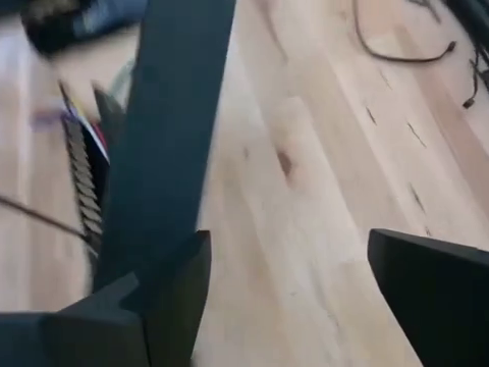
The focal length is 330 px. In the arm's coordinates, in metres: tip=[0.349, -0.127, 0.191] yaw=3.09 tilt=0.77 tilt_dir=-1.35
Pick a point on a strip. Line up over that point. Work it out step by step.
Strip: at (175, 133)
Where the gripper would land: (326, 286)
Error right in the picture ≈ -0.033 m
Error up in the picture ≈ 0.032 m
Picture right, in the arm's axes = (cos(yaw), sin(yaw)) = (cos(3.09), sin(3.09)) = (-0.999, 0.052)
Picture up, in the arm's axes = (-sin(yaw), cos(yaw)) = (-0.052, -0.999)
Move = error right × picture right + error up × picture up = -0.033 × (-0.999, 0.052) + 0.032 × (-0.052, -0.999) = (0.031, -0.034) m
Goal = tip + move = (0.349, -0.127) + (0.031, -0.034) = (0.380, -0.161) m
Distance to move = √(0.031² + (-0.034)²) = 0.046 m
Lined up already (within 0.02 m)? 0.046 ≥ 0.02, so no
